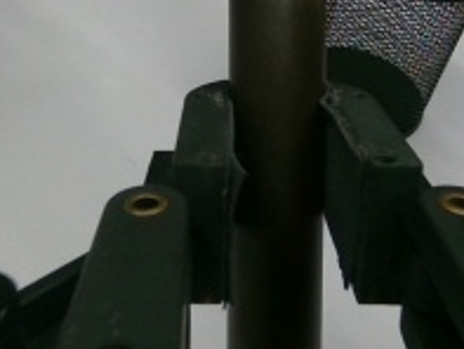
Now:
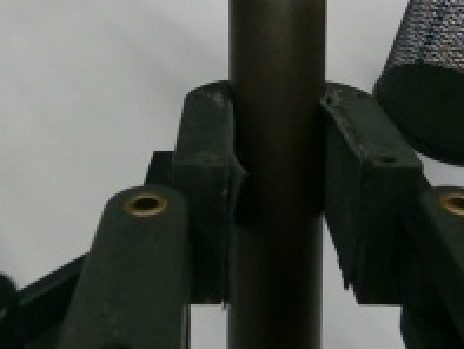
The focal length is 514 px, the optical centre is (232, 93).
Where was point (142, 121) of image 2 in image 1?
[56, 113]
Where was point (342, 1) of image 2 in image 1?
out of view
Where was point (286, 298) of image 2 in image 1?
on the gripper
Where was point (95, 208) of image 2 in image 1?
[1, 199]
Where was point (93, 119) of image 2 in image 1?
[6, 113]
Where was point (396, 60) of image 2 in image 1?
hidden
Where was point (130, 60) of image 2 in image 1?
[49, 53]
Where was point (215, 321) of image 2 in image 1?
hidden
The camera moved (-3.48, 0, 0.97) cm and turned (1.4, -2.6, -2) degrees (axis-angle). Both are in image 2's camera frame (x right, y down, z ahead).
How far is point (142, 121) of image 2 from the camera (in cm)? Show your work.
Same point in image 1: (56, 113)
Lens distortion: small
Without the rotation = (56, 113) rotated by (-1.4, 2.6, 2) degrees = (81, 120)
Disparity in x = 81 - 142 = -61 px
Pixels from centre = 81 - 232 = -151 px
Depth = (focal length * move right - pixels from centre * move ahead) / disparity = (514 * (-3.48) - (-151) * 0.97) / (-61) = (-1788.72 - (-146.47)) / (-61) = -1642.25 / (-61) = 26.9 cm
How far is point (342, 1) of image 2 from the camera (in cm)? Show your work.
Same point in image 1: out of view, so can't triangulate
Depth ≈ 38.7 cm
